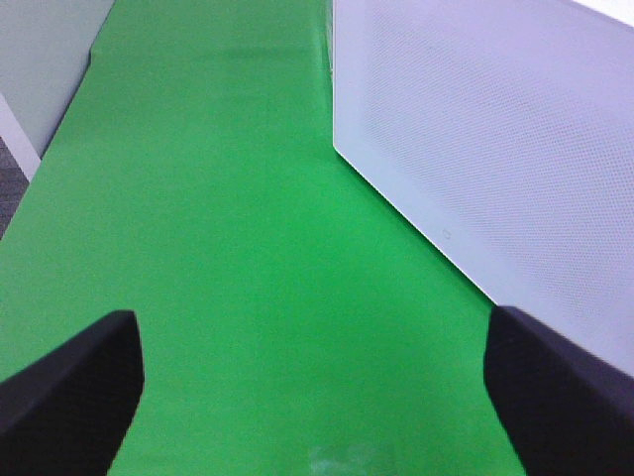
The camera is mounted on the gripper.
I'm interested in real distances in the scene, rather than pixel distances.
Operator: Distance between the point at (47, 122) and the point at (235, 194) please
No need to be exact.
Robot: 11 in
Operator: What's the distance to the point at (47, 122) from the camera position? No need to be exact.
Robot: 24 in
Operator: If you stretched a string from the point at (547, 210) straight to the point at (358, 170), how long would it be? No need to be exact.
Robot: 9 in
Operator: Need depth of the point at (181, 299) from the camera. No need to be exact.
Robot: 18 in
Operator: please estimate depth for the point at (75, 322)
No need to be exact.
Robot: 17 in
